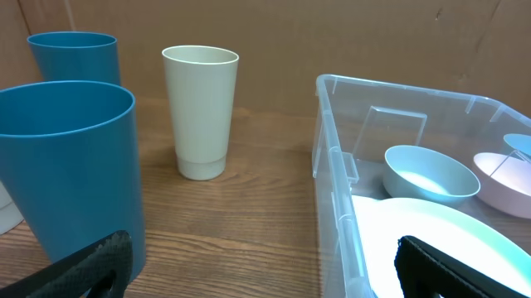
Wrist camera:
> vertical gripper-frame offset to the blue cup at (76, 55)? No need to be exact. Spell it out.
up: four centimetres
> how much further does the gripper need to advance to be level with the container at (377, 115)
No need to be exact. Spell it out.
thirty-four centimetres
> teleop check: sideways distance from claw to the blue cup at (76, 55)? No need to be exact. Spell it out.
left: twenty-one centimetres
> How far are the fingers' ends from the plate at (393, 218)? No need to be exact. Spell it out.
twenty-seven centimetres
